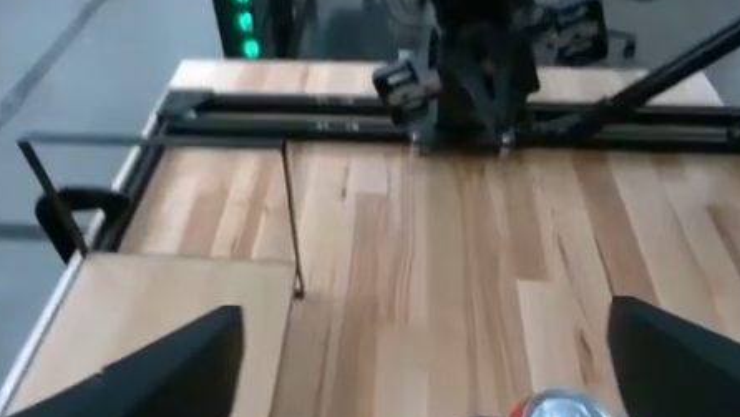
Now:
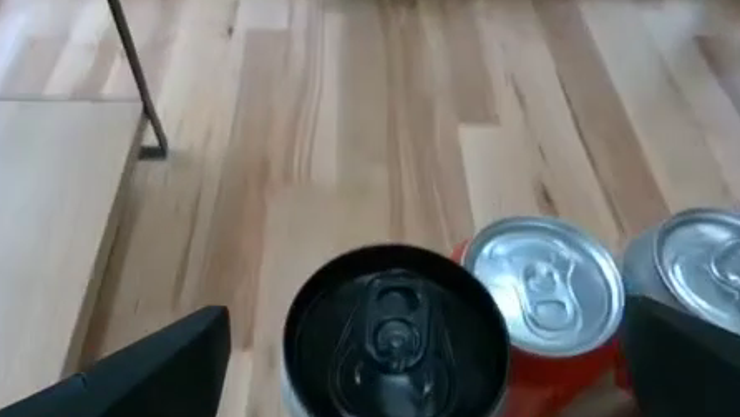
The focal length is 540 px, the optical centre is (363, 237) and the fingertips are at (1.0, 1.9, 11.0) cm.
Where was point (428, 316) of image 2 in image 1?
out of view
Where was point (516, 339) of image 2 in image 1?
out of view
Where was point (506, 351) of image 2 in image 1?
out of view
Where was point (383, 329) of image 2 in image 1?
out of view
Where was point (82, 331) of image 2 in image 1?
out of view
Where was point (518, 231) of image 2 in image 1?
[557, 398]
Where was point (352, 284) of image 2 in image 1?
out of view
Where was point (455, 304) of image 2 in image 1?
out of view
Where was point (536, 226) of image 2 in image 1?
[568, 396]
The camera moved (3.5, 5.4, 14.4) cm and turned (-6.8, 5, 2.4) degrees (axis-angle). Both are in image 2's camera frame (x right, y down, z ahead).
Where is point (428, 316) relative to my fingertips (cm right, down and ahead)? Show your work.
Match in image 1: out of view, so can't triangulate
Estimated depth ≈ 13.3 cm
Right of the camera = (x - centre x) * depth / focal length = (428 - 363) * 13.3 / 540 = 1.6 cm
Down from the camera = (y - centre y) * depth / focal length = (316 - 237) * 13.3 / 540 = 1.9 cm
Offset = (right, down, depth) - fingertips = (1.6, 1.9, 13.3) - (1.0, 1.9, 11.0) = (0.6, 0.0, 2.3) cm
Would closing now pinch that exact spot? no
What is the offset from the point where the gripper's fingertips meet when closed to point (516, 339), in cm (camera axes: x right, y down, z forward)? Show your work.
Match in image 1: out of view, so can't triangulate
Estimated depth ≈ 16.5 cm
Right of the camera = (x - centre x) * depth / focal length = (516 - 363) * 16.5 / 540 = 4.7 cm
Down from the camera = (y - centre y) * depth / focal length = (339 - 237) * 16.5 / 540 = 3.1 cm
Offset = (right, down, depth) - fingertips = (4.7, 3.1, 16.5) - (1.0, 1.9, 11.0) = (3.7, 1.2, 5.5) cm
Would closing now pinch that exact spot? no
